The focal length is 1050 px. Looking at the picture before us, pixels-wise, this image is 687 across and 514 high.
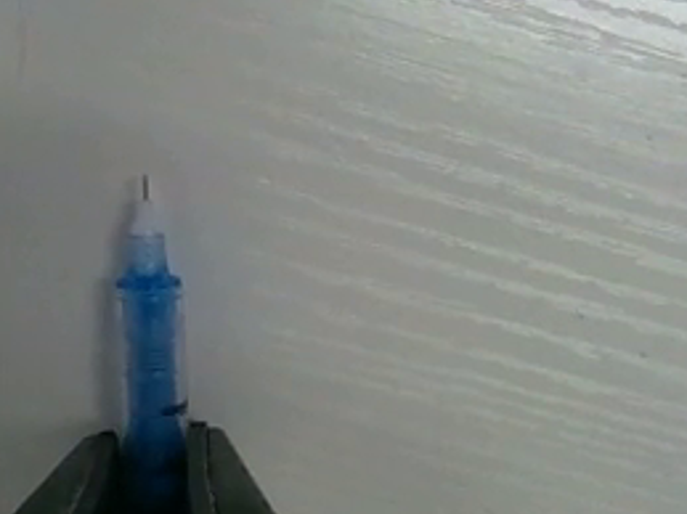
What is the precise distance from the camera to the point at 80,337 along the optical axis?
5.60 inches

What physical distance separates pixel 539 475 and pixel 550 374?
1.5cm

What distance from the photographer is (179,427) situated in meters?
0.14

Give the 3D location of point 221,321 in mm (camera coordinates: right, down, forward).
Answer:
(-17, 9, 145)

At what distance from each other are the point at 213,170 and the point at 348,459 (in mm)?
45

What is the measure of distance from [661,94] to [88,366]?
0.09 m

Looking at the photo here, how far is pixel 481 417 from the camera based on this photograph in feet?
0.50

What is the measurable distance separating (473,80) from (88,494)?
7.4cm

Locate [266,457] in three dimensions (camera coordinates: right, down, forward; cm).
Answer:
(-1.1, 2.9, 14.9)

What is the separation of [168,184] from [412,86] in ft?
0.12

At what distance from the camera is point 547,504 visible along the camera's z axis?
0.511ft

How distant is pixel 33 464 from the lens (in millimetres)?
144

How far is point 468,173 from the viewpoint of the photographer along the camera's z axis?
147mm

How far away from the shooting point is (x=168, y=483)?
0.465 ft

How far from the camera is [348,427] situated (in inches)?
5.90

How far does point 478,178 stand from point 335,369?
0.107 ft

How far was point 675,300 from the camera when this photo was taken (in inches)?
6.06

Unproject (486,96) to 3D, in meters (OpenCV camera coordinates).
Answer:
(0.019, -0.021, 0.146)
